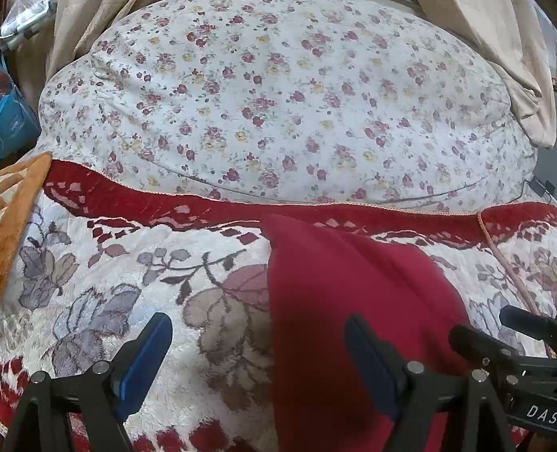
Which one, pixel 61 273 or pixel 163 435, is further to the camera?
pixel 61 273

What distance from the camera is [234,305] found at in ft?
0.82

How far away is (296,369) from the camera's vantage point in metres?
0.15

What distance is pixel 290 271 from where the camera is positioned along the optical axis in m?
0.21

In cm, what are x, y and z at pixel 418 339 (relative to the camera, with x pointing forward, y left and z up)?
(15.5, -11.2, -8.5)

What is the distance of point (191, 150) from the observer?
466 millimetres

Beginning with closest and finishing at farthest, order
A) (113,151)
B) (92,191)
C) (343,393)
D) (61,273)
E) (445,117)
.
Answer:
(343,393) → (61,273) → (92,191) → (113,151) → (445,117)

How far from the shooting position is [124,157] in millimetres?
458

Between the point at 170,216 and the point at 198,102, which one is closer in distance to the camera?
the point at 170,216

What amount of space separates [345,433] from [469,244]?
50.0cm

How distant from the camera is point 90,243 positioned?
34.2cm

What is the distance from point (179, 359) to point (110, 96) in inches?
24.24

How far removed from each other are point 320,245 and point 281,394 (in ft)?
0.44

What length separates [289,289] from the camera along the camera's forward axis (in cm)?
19.6

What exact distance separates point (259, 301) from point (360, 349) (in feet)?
0.58

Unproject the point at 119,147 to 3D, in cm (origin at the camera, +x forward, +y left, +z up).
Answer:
(45.4, 35.1, 18.7)

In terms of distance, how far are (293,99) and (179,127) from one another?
0.24 m

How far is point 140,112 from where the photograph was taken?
45.8 cm

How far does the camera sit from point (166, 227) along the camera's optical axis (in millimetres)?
358

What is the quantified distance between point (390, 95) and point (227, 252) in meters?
0.51

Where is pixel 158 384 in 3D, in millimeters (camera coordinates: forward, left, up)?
(168, 106, -141)

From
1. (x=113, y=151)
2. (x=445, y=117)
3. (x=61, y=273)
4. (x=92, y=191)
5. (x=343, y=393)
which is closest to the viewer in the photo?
(x=343, y=393)

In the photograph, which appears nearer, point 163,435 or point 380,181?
point 163,435
